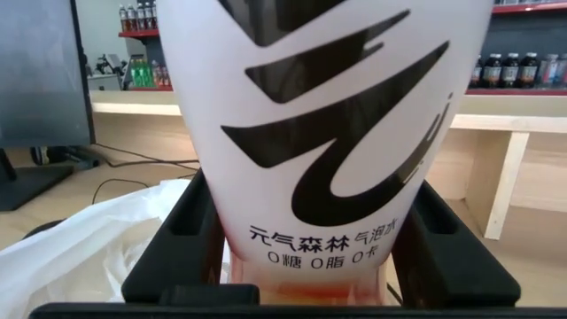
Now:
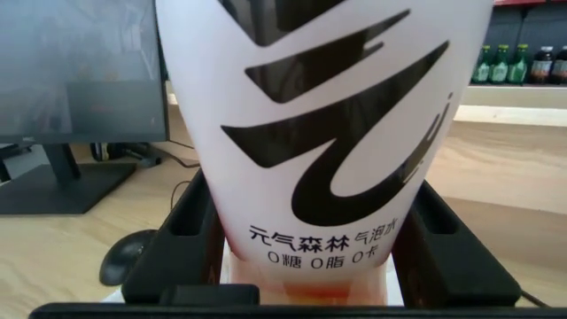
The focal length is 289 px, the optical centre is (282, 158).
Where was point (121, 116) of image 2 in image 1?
[48, 123]
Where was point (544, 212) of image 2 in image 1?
hidden
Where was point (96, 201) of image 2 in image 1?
[27, 199]
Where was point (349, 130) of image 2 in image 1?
on the gripper
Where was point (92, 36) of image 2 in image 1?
[19, 53]
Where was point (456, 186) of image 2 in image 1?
hidden
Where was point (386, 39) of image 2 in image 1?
on the gripper
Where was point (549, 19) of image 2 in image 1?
hidden
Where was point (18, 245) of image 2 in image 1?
out of view
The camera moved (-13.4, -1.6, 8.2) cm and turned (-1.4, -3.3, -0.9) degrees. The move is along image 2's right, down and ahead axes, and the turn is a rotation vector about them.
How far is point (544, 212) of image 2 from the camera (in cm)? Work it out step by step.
Same point in image 1: hidden, so can't triangulate
Estimated depth ~ 40.3 cm
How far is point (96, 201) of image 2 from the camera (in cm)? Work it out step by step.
Same point in image 1: (27, 199)
Lens distortion: small
Corrected for the turn = (27, 199) rotated by (1.4, 3.3, 0.9) degrees = (55, 186)
Parallax in x = 55 - 96 = -41 px
Pixels from centre = 55 - 282 = -227 px
Depth = (focal length * move right - pixels from centre * move ahead) / parallax = (289 * (-13.4) - (-227) * 8.2) / (-41) = (-3872.6 - (-1861.4)) / (-41) = -2011.2 / (-41) = 49.1 cm
